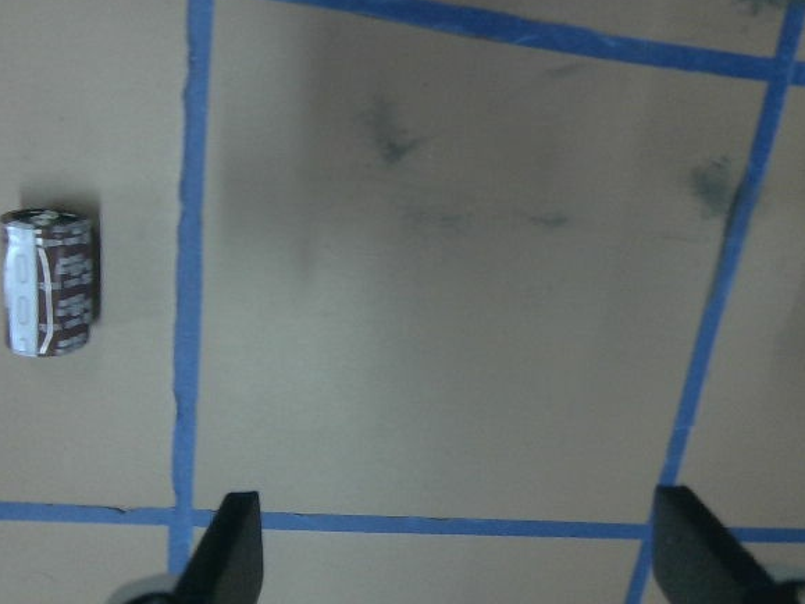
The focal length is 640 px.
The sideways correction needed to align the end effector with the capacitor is 14.0 cm left.
